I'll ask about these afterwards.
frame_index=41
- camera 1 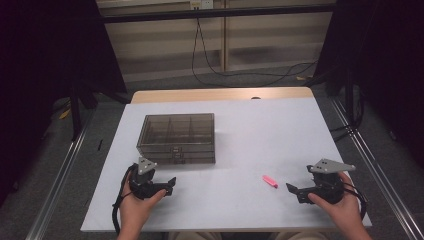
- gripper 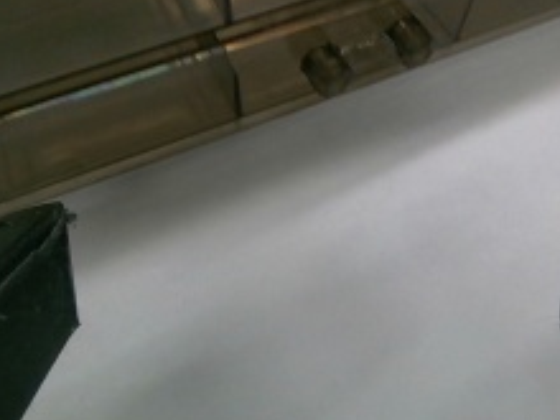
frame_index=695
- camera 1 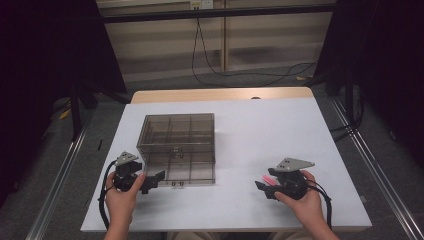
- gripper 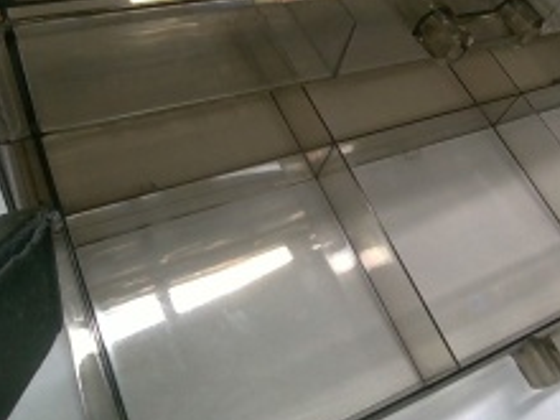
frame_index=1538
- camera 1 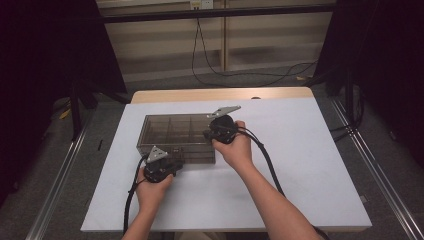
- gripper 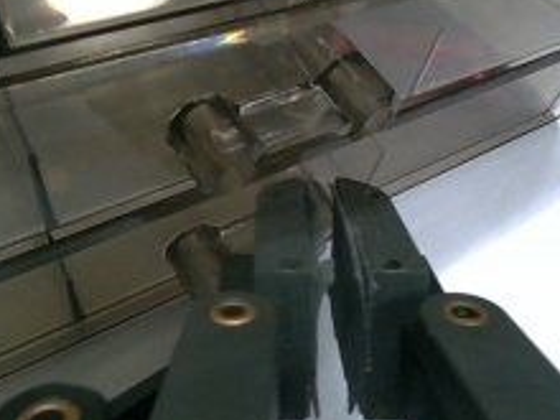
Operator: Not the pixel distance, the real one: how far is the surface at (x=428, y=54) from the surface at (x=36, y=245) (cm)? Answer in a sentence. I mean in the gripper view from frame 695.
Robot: The 3D distance between the surface at (x=428, y=54) and the surface at (x=36, y=245) comes to 11.3 centimetres.
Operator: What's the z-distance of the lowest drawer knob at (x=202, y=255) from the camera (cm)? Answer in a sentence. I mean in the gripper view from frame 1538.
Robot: The camera is separated from the lowest drawer knob at (x=202, y=255) by 9.0 centimetres.
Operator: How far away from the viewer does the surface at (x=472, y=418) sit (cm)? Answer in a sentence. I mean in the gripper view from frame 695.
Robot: The camera's distance to the surface at (x=472, y=418) comes out to 14.3 centimetres.
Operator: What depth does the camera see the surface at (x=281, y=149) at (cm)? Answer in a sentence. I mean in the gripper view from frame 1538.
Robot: The surface at (x=281, y=149) sits 8.5 centimetres from the camera.
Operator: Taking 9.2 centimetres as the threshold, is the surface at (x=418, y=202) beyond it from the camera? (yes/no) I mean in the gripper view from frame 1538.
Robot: yes
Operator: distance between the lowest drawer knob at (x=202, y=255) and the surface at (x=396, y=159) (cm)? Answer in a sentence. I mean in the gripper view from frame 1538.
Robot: The segment joining the lowest drawer knob at (x=202, y=255) and the surface at (x=396, y=159) has a length of 6.1 centimetres.
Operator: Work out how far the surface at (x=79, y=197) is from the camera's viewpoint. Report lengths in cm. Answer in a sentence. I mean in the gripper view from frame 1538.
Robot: The distance between the lens and the surface at (x=79, y=197) is 8.0 centimetres.
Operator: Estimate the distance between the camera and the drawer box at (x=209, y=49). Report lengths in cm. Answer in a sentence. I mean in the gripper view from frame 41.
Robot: The camera is separated from the drawer box at (x=209, y=49) by 12.9 centimetres.
